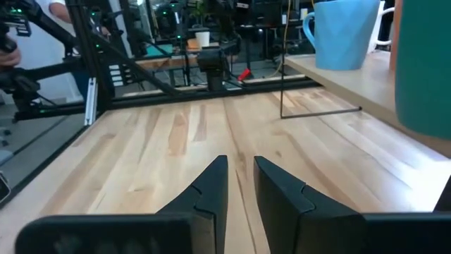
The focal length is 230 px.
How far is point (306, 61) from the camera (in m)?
0.431
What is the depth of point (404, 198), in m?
0.296
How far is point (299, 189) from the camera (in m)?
0.072
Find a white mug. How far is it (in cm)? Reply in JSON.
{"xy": [376, 41], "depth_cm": 41.4}
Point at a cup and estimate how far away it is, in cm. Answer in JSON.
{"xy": [345, 17], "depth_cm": 30.9}
